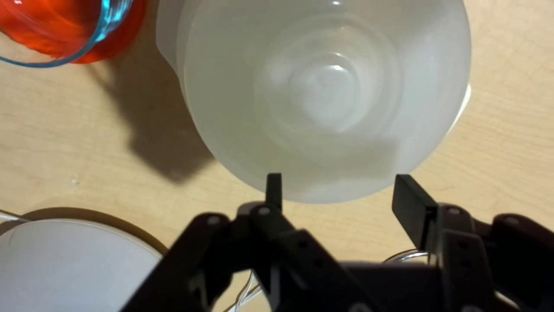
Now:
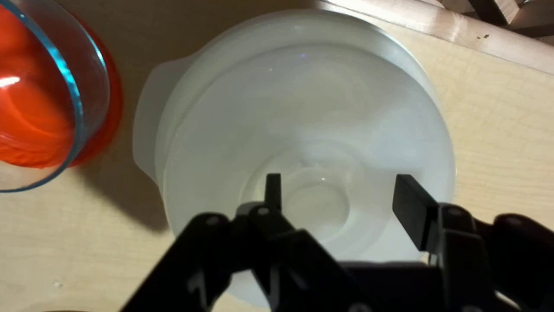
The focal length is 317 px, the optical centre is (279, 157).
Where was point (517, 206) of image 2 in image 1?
[525, 157]
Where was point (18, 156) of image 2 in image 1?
[44, 44]
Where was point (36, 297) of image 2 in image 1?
[54, 191]
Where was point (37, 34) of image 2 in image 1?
out of view
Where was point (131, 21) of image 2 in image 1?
out of view
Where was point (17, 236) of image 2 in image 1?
[39, 129]
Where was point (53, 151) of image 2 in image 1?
[78, 42]
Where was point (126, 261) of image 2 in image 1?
[139, 166]
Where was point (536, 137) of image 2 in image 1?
out of view
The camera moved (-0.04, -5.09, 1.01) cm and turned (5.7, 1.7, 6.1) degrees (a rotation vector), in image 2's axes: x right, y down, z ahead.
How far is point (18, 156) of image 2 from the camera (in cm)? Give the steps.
Same point in image 1: (44, 44)
Lens distortion: small
Without the rotation = (44, 44) rotated by (-5.7, -1.7, -6.1) degrees = (26, 102)
Parallax in y = 102 − 156 = -54 px
Pixels from centre = 102 − 157 = -55 px
Depth = (focal length × move down − pixels from centre × move ahead) ÷ parallax = (317 × (-5.09) − (-55) × 1.01) ÷ (-54) = (-1613.53 − (-55.55)) ÷ (-54) = -1557.98 ÷ (-54) = 28.9 cm
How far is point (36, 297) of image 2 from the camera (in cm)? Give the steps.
Same point in image 1: (54, 191)
Lens distortion: small
Without the rotation = (54, 191) rotated by (-5.7, -1.7, -6.1) degrees = (42, 250)
Parallax in y = 250 − 297 = -47 px
Pixels from centre = 250 − 157 = 93 px
Depth = (focal length × move down − pixels from centre × move ahead) ÷ parallax = (317 × (-5.09) − 93 × 1.01) ÷ (-47) = (-1613.53 − 93.93) ÷ (-47) = -1707.46 ÷ (-47) = 36.3 cm
